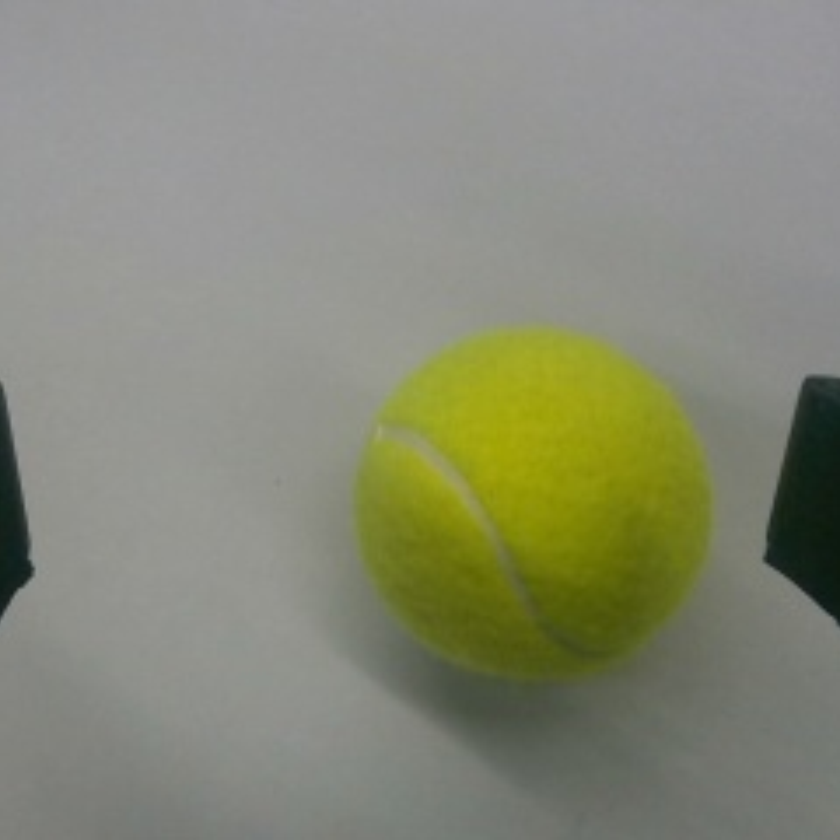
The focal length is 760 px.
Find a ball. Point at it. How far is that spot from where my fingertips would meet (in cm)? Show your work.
Where the fingertips would meet: pixel (402, 464), depth ≈ 11.2 cm
Ball: pixel (537, 505), depth ≈ 11.8 cm
Forward = object depth - fingertip depth = 11.8 - 11.2 = 0.6 cm
Right of the fingertips ≈ 2.1 cm
Down from the fingertips ≈ 0.7 cm
Distance = sqrt(forward^2 + right^2 + down^2) = sqrt(0.6^2 + 2.1^2 + 0.7^2) = 2.3 cm
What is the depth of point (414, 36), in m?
0.271
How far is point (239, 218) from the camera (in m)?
0.245
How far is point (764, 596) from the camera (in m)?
0.160
